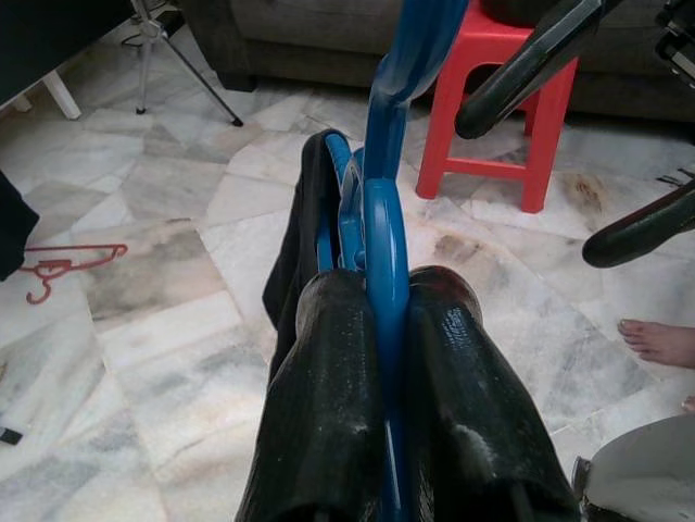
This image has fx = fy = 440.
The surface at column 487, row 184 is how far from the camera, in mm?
1200 millimetres
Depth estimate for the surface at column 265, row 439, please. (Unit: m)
0.061 metres
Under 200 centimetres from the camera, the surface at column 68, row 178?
yes
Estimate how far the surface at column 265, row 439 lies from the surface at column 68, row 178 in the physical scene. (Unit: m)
1.450 metres
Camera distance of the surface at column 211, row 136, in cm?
134.6 centimetres
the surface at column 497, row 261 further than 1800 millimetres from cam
no
